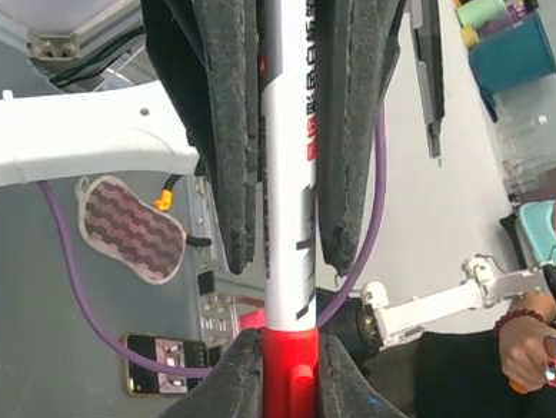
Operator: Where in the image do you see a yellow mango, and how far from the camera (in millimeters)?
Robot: not in this picture
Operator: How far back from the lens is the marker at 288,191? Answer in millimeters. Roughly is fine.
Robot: 113
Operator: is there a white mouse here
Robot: no
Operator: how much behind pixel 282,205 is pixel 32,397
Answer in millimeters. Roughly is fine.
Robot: 474
